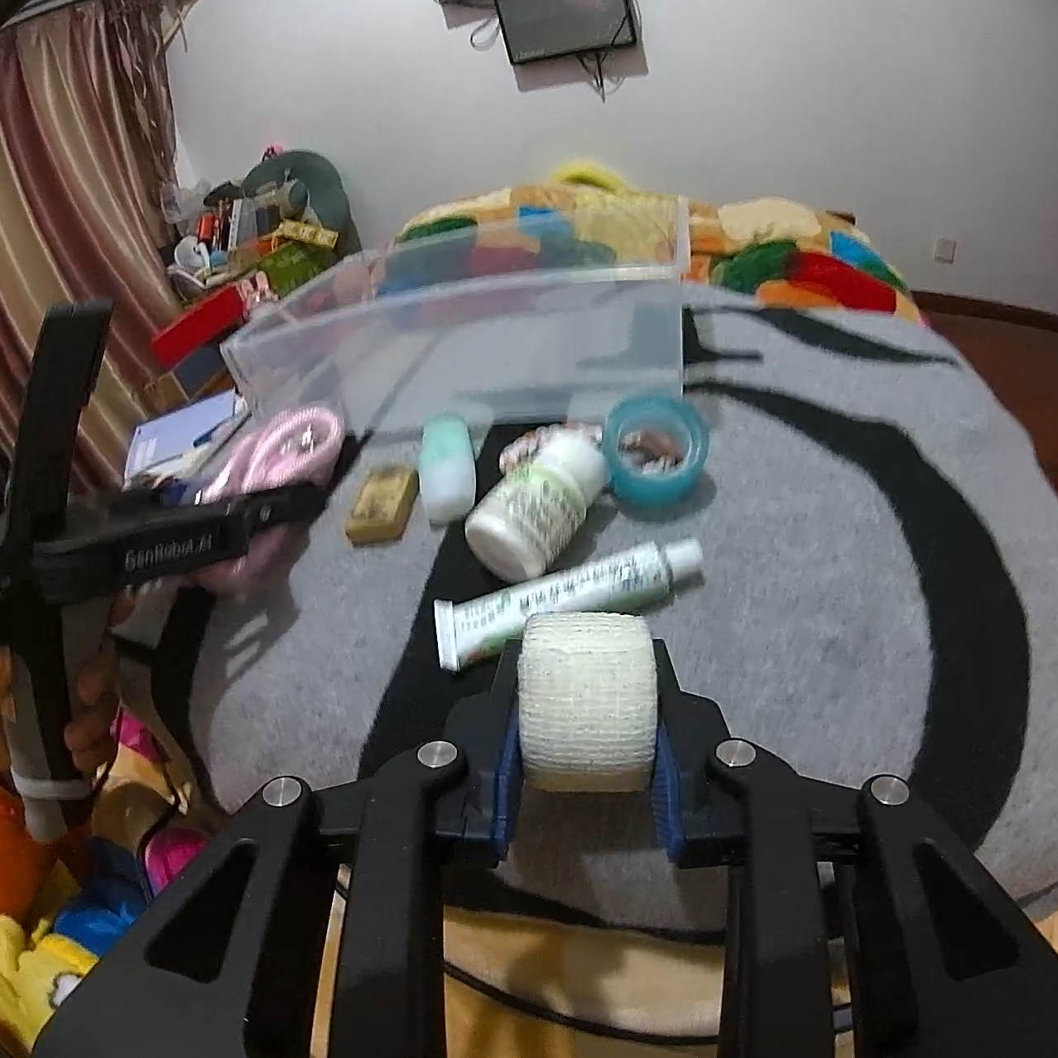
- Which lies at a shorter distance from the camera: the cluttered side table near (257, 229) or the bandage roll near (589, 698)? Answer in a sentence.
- Checking the cluttered side table near (257, 229) against the bandage roll near (589, 698), the one with less depth is the bandage roll.
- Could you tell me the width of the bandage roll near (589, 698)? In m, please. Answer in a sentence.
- For the bandage roll near (589, 698), the width is 0.026 m.
